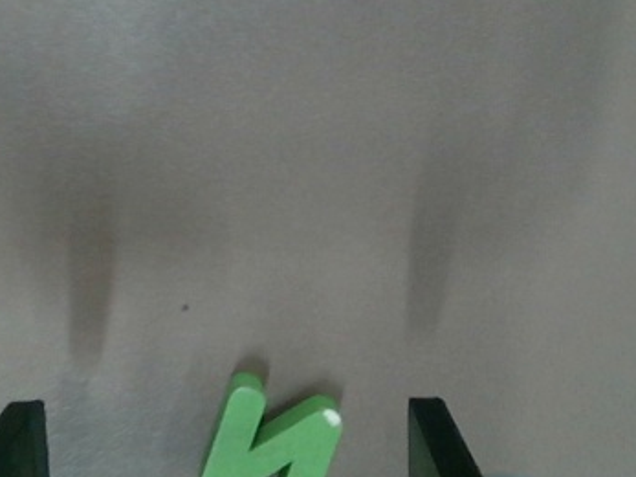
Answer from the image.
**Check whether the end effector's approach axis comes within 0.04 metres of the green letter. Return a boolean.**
True

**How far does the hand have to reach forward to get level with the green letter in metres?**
0.011

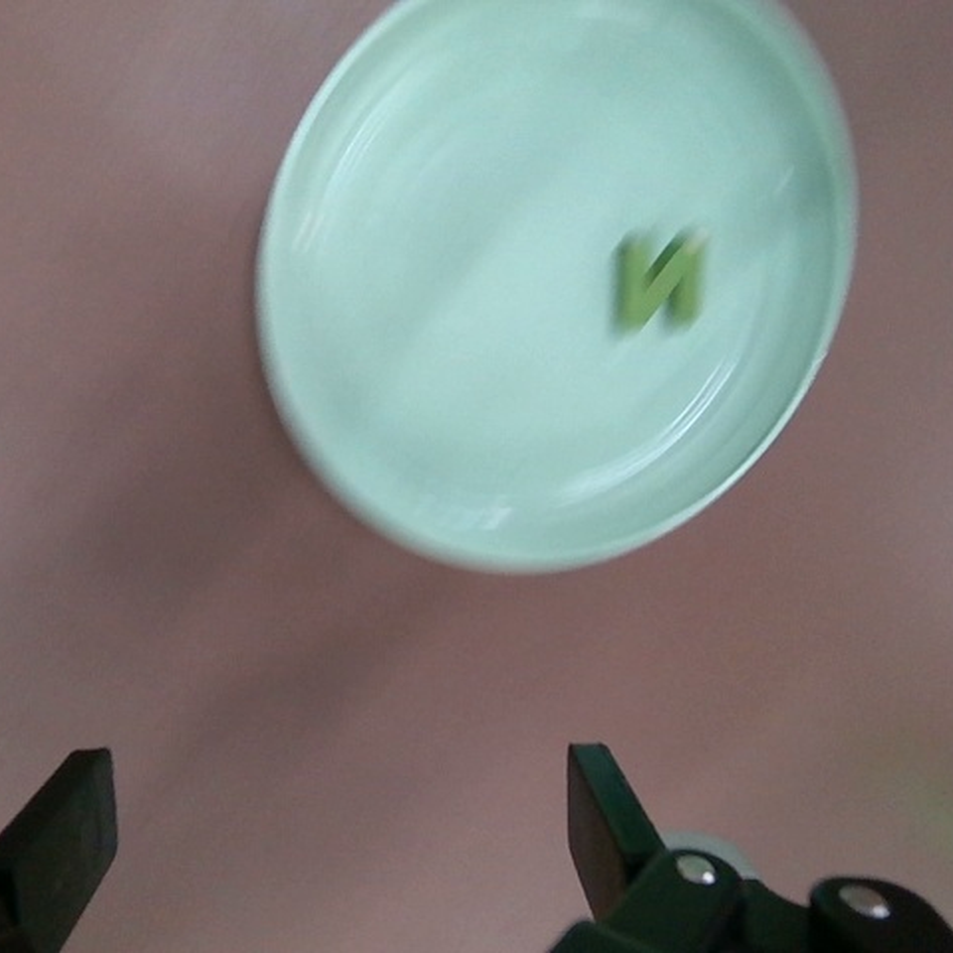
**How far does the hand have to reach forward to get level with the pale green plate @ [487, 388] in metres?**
0.122

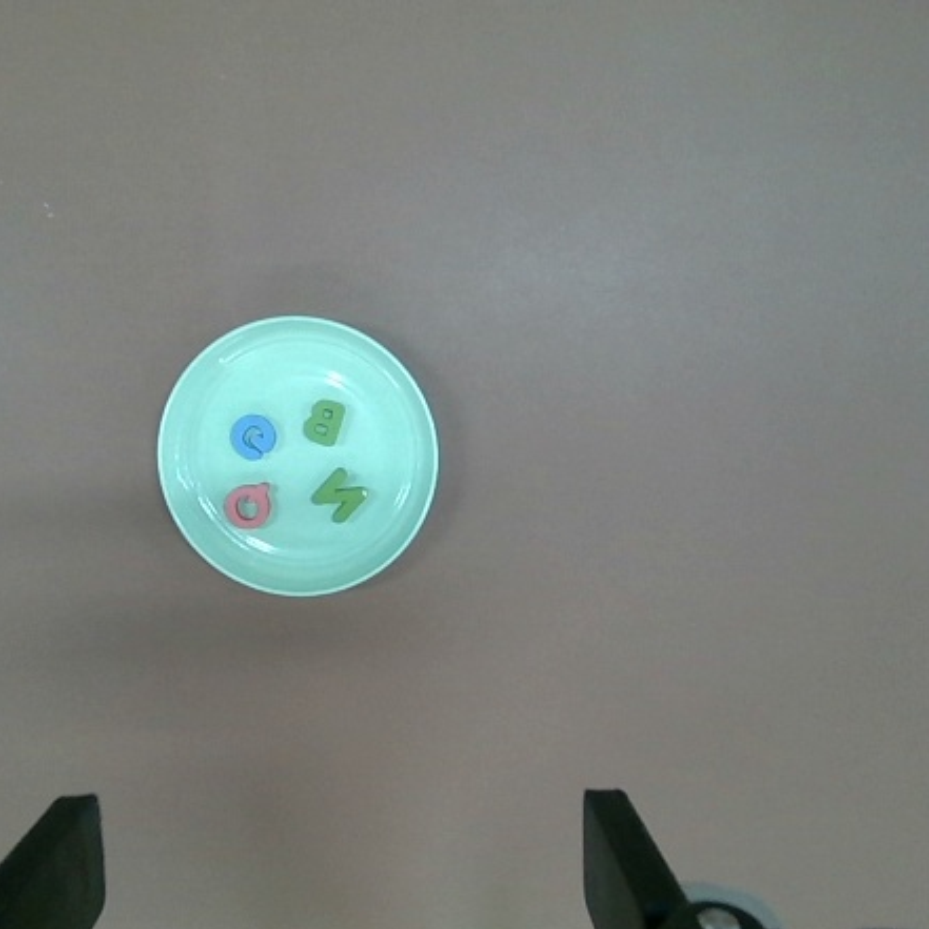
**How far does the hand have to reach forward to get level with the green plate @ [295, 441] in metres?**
0.439

